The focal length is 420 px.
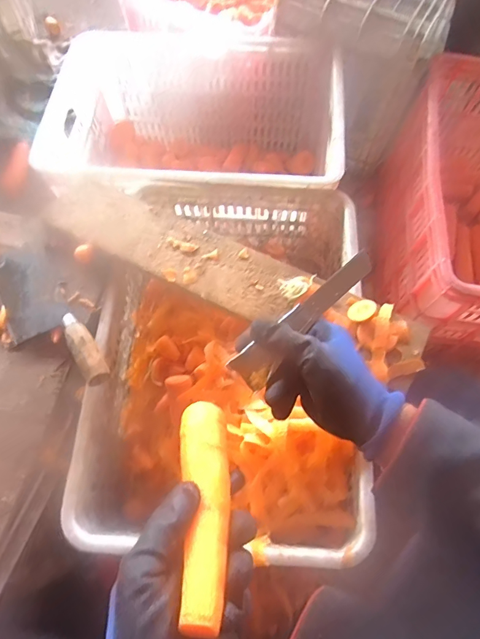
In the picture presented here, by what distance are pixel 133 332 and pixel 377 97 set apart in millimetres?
645

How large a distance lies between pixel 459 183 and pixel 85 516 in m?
1.052

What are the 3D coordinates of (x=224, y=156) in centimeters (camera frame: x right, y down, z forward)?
(-3.5, -37.1, 94.5)

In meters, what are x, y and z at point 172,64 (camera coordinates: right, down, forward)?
(-0.140, -0.529, 0.862)

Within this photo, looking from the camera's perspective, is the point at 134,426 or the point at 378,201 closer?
the point at 134,426

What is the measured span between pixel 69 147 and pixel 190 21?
0.383m

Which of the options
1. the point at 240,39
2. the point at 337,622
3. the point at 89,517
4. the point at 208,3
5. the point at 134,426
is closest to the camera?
the point at 337,622

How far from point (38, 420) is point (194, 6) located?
901 millimetres

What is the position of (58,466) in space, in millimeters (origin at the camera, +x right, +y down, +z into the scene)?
(-213, 172, 487)

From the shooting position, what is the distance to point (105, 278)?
59.9cm

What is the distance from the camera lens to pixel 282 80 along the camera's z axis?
83.9cm

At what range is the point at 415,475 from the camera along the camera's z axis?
0.327 meters

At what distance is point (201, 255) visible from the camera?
585mm

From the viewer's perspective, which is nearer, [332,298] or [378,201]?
[332,298]

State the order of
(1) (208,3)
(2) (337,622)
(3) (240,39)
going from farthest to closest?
(1) (208,3), (3) (240,39), (2) (337,622)

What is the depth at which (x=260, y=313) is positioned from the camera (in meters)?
0.554

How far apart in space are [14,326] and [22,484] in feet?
0.652

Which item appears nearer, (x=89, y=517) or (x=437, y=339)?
(x=89, y=517)

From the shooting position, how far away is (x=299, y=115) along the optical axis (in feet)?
2.992

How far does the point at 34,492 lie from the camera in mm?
479

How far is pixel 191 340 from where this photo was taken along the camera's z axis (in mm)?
665

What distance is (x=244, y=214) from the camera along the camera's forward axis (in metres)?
0.754

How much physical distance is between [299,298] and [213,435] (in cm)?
26.2
